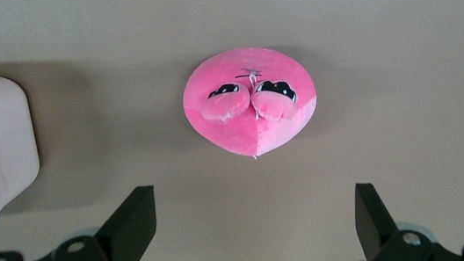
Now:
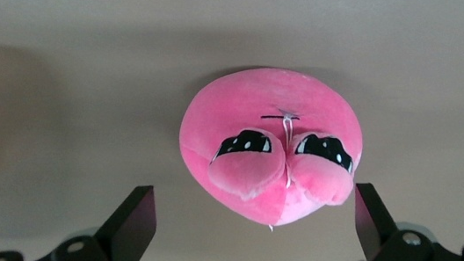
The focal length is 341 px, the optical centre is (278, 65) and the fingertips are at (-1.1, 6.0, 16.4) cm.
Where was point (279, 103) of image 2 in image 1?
[247, 67]
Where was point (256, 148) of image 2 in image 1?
[229, 91]
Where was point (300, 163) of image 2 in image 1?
[259, 97]
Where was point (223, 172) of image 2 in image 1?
[209, 107]
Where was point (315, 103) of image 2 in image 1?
[273, 65]
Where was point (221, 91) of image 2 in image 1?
[207, 66]
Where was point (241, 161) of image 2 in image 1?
[219, 98]
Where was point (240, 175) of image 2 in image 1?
[219, 106]
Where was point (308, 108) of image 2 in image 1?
[267, 68]
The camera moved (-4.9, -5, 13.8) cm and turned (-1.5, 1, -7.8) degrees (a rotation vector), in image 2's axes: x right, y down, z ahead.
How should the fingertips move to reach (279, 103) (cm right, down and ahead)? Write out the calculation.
Match in image 1: (247, 67)
Lens distortion: small
Corrected for the turn = (247, 67) rotated by (1.5, -1, 7.8) degrees = (242, 53)
Parallax in y = 53 − 103 = -50 px
Pixels from centre = 53 − 65 = -12 px
Depth = (focal length × move down − pixels from centre × move ahead) / parallax = (341 × (-5) − (-12) × 13.8) / (-50) = (-1705 − (-165.6)) / (-50) = -1539.4 / (-50) = 30.8 cm
Right of the camera = (x − centre x) × depth / focal length = (279 − 278) × 30.8 / 341 = 0.1 cm
Down from the camera = (y − centre y) × depth / focal length = (103 − 65) × 30.8 / 341 = 3.4 cm
Offset = (right, down, depth) − fingertips = (0.1, 3.4, 30.8) − (-1.1, 6.0, 16.4) = (1.2, -2.6, 14.4) cm
Between the fingers? no
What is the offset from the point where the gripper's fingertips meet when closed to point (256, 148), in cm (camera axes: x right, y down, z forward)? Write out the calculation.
Match in image 1: (229, 91)
Lens distortion: small
Corrected for the turn = (229, 91) rotated by (1.5, -1, 7.8) degrees = (221, 75)
Parallax in y = 75 − 148 = -73 px
Pixels from centre = 75 − 65 = 10 px
Depth = (focal length × move down − pixels from centre × move ahead) / parallax = (341 × (-5) − 10 × 13.8) / (-73) = (-1705 − 138) / (-73) = -1843 / (-73) = 25.2 cm
Right of the camera = (x − centre x) × depth / focal length = (256 − 278) × 25.2 / 341 = -1.6 cm
Down from the camera = (y − centre y) × depth / focal length = (148 − 65) × 25.2 / 341 = 6.1 cm
Offset = (right, down, depth) − fingertips = (-1.6, 6.1, 25.2) − (-1.1, 6.0, 16.4) = (-0.5, 0.1, 8.8) cm
Between the fingers? no
